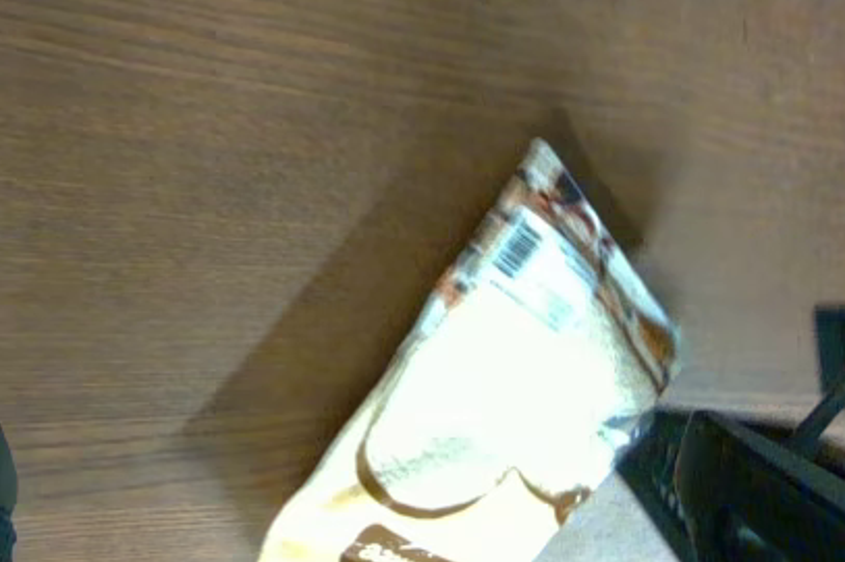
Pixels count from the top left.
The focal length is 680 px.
[request] Check whether the snack bag at (488, 432) sits less than 20 inches away from the jaw tips.
[reply] yes
[request] Along the gripper's forward direction, how far do the fingertips have left to the barcode label at (522, 243)?
[reply] approximately 7.4 inches
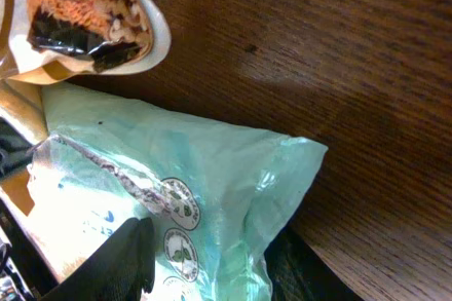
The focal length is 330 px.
[request] Check whether the packet at (136, 160) sits less than 1.9 inches away from the jaw tips.
[reply] yes
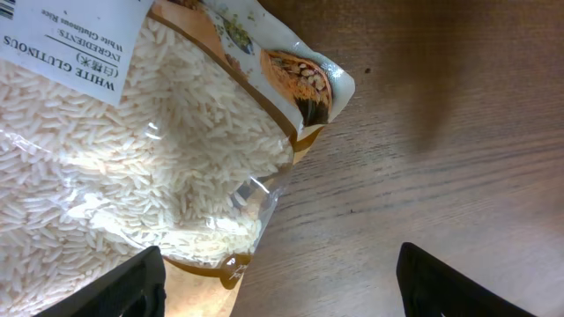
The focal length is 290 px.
[request] Check whether the white label at (67, 38) sits less than 5.4 inches away from the jaw tips.
[reply] yes
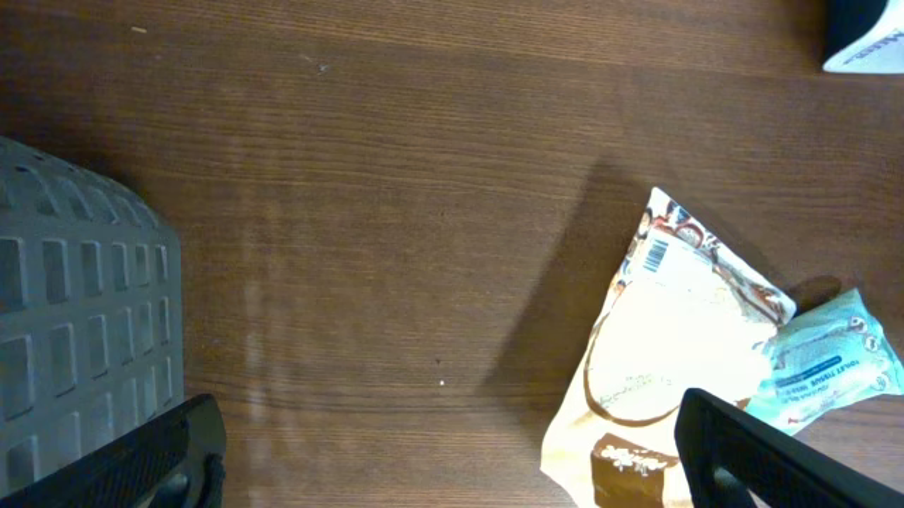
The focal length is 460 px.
[request] Check whether the grey crate at (89, 247) sits less than 6 inches away from the jaw tips.
[reply] no
